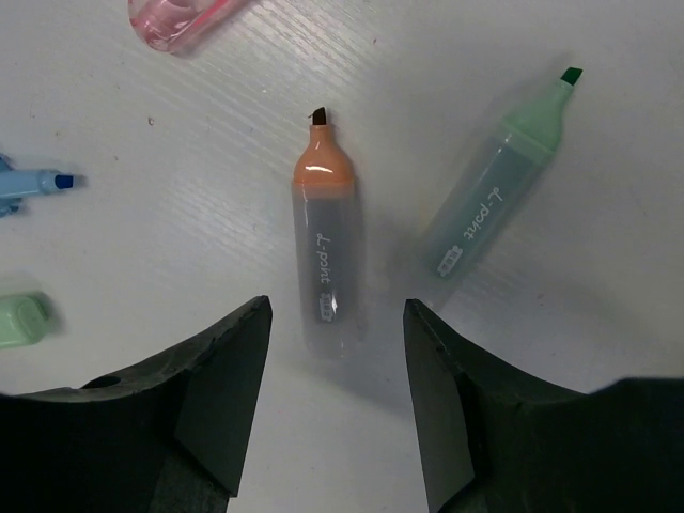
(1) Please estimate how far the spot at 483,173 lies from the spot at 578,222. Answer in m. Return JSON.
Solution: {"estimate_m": 0.046}
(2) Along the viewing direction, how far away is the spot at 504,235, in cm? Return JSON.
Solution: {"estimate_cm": 16.8}
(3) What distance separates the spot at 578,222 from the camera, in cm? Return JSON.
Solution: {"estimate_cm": 16.4}
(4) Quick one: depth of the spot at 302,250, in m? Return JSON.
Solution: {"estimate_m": 0.173}
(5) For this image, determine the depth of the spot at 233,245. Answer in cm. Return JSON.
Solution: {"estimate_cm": 17.9}
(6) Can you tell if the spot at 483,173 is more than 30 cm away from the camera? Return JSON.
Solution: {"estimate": false}
